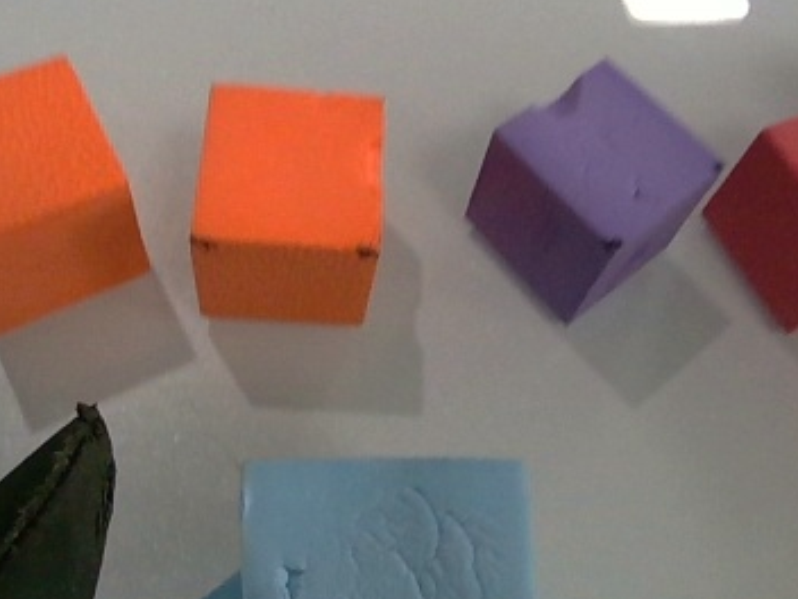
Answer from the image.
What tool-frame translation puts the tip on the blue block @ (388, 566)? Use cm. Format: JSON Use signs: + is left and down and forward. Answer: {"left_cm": 0.6, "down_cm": 7.7, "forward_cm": 3.9}
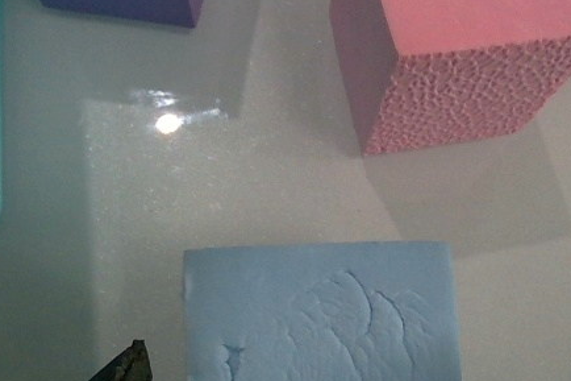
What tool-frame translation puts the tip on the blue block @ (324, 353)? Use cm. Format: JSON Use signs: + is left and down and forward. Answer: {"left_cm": 0.4, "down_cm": 0.8, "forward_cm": 0.3}
